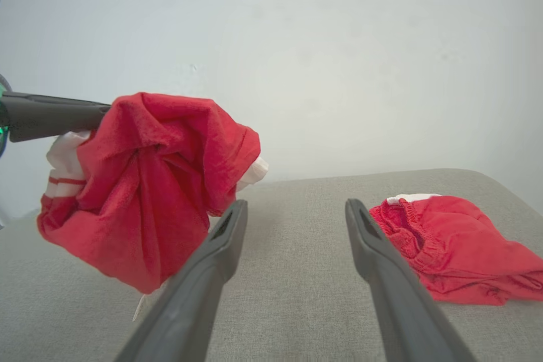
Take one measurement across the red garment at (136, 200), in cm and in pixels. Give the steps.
Physical span ~ 14.4 cm
Endpoints: (90, 263), (210, 100)
Span in the image = sqrt((210 - 90)**2 + (263 - 100)**2) = 202 px
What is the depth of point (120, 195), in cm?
17.5
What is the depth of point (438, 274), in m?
0.252
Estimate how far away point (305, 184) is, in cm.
48.9
